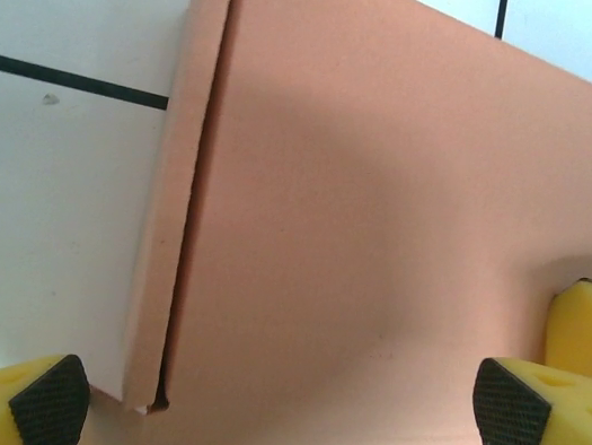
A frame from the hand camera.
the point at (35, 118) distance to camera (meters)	0.112
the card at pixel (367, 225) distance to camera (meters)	0.111
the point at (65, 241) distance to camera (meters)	0.117
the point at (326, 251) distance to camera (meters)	0.107
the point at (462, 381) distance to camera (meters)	0.130
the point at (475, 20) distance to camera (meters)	0.173
